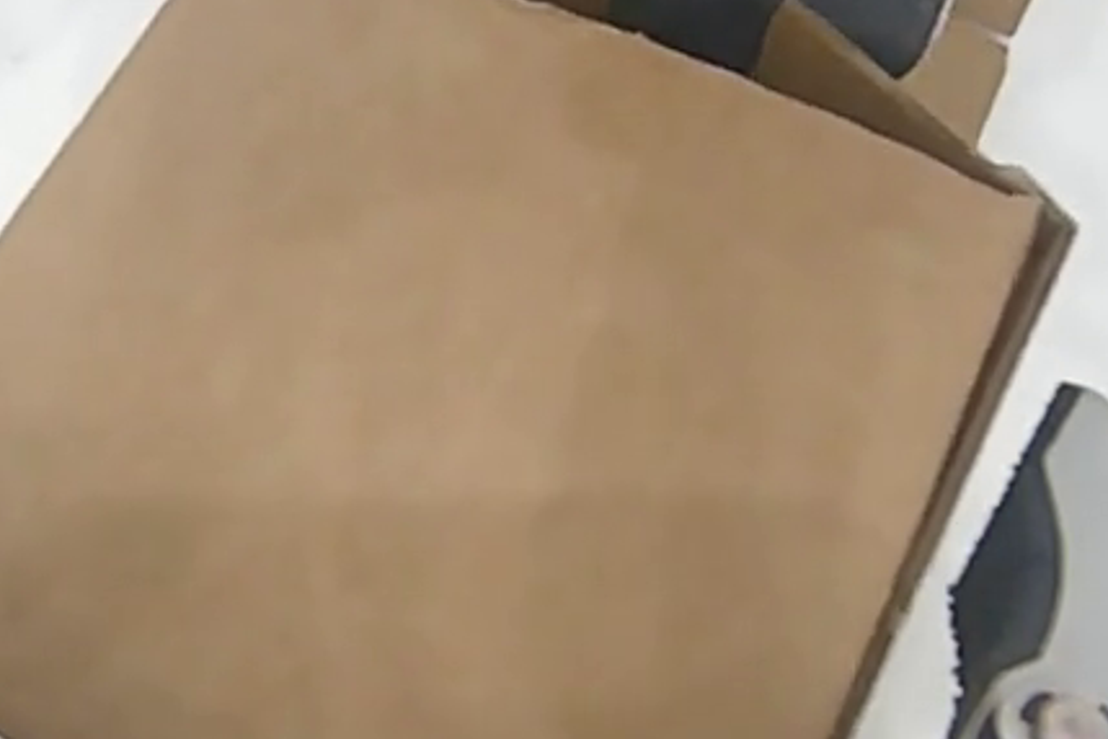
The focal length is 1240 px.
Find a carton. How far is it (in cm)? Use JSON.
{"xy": [427, 502], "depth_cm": 9.6}
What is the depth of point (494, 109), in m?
0.11
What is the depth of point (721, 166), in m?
0.11
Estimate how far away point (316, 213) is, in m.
0.11
